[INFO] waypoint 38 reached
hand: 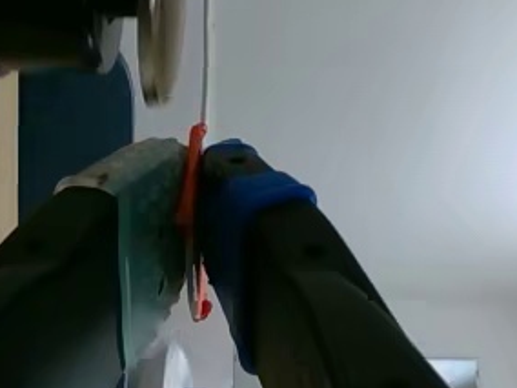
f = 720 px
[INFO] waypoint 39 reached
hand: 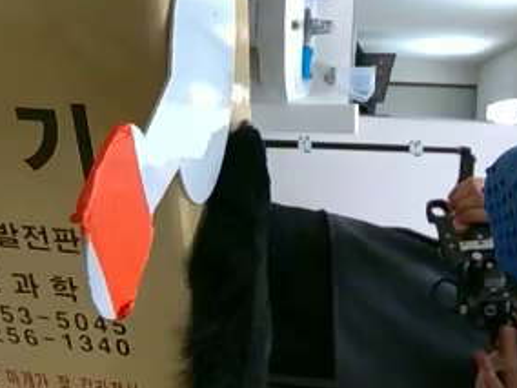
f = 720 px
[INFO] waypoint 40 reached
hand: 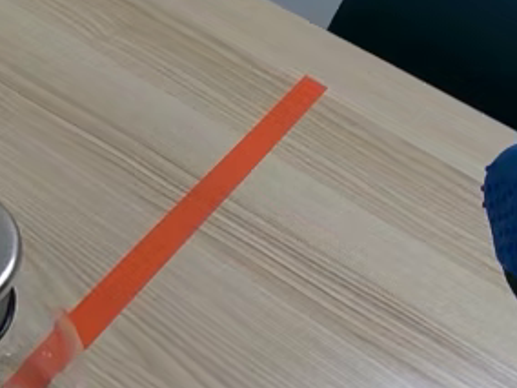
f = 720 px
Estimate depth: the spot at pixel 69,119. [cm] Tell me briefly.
Close to 45 cm.
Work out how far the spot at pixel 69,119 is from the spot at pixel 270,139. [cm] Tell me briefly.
Roughly 13 cm in a straight line.
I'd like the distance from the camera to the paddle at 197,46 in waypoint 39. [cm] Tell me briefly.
Its depth is about 15 cm.
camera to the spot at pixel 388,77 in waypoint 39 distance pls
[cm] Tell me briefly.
Estimated at 289 cm.
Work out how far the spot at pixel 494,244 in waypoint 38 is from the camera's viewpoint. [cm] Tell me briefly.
I'd estimate 227 cm.
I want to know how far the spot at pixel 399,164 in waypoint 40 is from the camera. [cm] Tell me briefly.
It's 48 cm away.
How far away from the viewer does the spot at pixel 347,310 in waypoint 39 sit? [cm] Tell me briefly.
About 98 cm.
